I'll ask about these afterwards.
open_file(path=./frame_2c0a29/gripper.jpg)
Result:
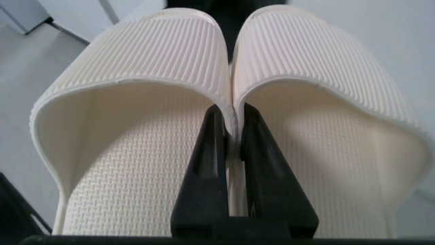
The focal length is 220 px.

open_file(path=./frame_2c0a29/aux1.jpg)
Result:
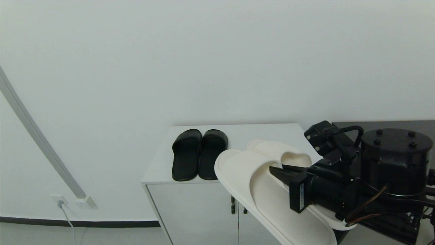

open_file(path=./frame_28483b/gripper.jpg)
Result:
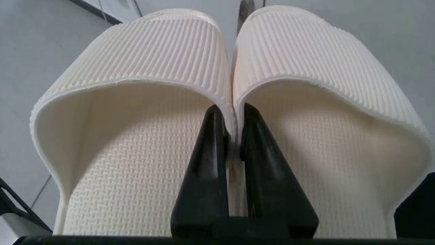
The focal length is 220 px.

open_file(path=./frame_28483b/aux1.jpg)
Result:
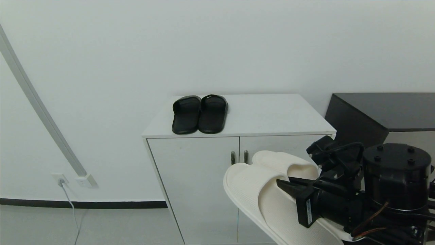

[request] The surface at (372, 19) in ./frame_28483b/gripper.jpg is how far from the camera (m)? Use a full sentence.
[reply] Looking through the camera, the surface at (372, 19) in ./frame_28483b/gripper.jpg is about 0.313 m away.
